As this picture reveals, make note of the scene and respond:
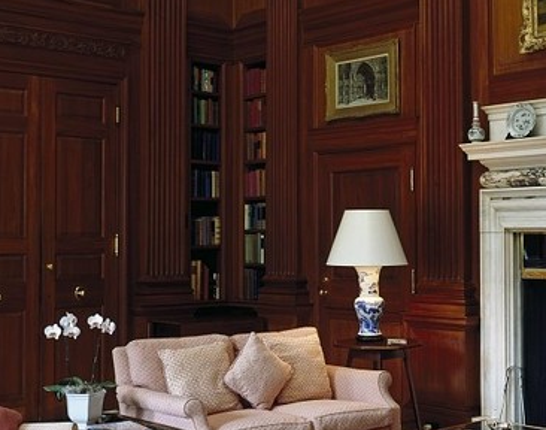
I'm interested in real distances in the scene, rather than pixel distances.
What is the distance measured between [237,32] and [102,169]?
1.65 metres

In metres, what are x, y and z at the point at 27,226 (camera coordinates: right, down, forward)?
(-1.69, 0.07, 7.44)

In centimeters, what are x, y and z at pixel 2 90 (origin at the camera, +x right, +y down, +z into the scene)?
(-186, -87, 737)

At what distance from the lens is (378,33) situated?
719 centimetres

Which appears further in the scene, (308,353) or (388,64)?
(388,64)

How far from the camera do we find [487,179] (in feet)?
20.9

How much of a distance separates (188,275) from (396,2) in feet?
8.81

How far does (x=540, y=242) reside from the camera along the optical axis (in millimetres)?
6164

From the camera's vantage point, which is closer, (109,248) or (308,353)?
(308,353)

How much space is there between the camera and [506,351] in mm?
6288

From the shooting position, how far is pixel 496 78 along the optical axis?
20.9ft

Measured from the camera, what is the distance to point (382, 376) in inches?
226

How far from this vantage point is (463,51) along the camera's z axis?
650 cm

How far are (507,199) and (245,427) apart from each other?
2236 millimetres

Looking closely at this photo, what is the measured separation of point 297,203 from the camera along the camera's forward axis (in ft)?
25.6

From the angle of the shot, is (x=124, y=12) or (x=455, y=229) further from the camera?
(x=124, y=12)

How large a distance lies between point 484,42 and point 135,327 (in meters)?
3.35

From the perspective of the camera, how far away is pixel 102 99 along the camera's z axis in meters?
7.84

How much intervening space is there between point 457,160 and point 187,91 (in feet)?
8.49

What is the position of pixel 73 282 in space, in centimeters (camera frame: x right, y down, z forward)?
(-141, 48, 764)

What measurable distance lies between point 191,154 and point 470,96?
264 centimetres
